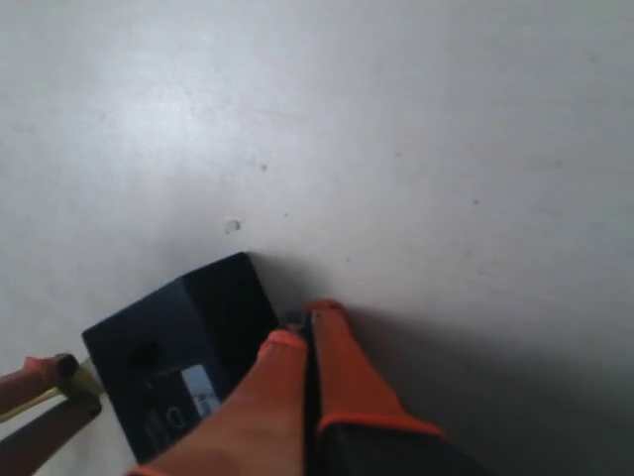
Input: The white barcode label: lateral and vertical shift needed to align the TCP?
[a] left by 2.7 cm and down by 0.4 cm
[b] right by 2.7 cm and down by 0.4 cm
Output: a
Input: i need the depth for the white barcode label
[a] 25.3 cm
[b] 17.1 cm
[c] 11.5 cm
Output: c
